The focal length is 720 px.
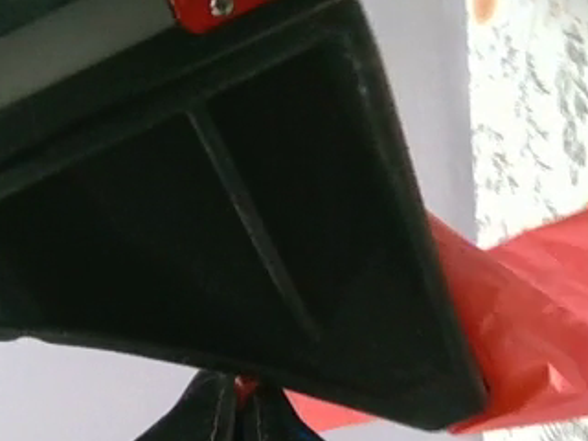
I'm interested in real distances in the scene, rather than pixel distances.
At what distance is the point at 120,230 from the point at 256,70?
0.03 metres

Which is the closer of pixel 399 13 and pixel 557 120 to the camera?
pixel 557 120

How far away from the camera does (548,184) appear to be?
522 millimetres

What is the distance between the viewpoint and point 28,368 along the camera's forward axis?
0.56m

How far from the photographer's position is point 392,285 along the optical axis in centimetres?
11.6

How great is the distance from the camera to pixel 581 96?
0.49 meters

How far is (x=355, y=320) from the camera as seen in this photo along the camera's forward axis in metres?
0.12

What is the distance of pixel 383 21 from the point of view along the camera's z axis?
655 mm

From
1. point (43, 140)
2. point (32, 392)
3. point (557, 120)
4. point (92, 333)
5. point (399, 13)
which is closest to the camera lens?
point (43, 140)

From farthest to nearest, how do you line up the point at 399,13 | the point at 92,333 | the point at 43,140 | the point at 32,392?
the point at 399,13, the point at 32,392, the point at 92,333, the point at 43,140

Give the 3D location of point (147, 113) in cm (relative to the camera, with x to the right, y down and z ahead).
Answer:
(-1.8, -1.3, 8.8)

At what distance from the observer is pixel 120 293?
0.353 ft

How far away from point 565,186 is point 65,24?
0.47 m

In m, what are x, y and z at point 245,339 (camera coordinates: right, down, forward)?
(-0.008, 0.019, 0.115)

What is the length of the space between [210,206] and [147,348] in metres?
0.03

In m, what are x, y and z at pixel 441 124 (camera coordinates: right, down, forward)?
(0.129, -0.083, 0.650)

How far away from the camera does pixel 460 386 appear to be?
0.13 metres

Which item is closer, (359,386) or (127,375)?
(359,386)

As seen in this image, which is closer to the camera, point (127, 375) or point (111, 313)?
point (111, 313)

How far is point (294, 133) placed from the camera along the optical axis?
10.0 cm

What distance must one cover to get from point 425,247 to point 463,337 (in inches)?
0.88
